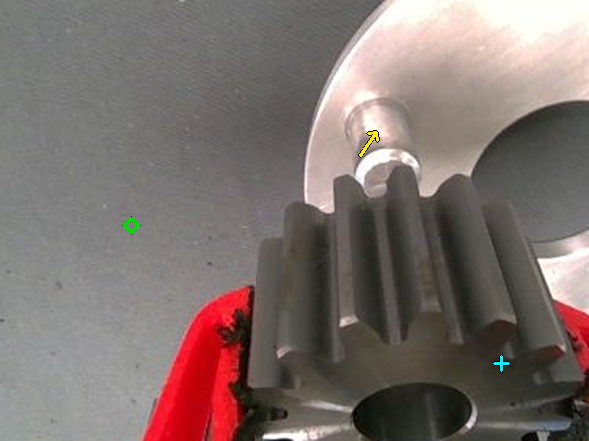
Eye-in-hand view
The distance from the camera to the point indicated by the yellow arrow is 13 cm.
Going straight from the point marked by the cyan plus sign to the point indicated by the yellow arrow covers 7 cm.
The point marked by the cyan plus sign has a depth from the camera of 7 cm.
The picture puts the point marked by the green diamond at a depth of 17 cm.
